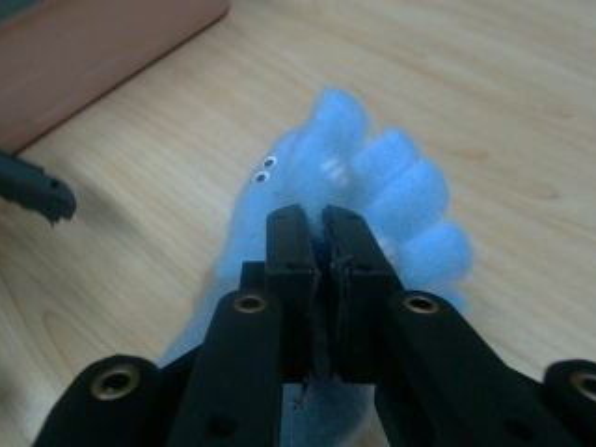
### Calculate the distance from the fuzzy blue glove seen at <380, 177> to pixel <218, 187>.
12 cm

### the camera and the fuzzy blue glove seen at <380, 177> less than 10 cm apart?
No

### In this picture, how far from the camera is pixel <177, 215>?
22 cm

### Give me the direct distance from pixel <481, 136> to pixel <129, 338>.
23 cm

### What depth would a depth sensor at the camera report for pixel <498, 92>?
27 cm

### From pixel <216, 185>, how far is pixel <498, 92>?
19 cm

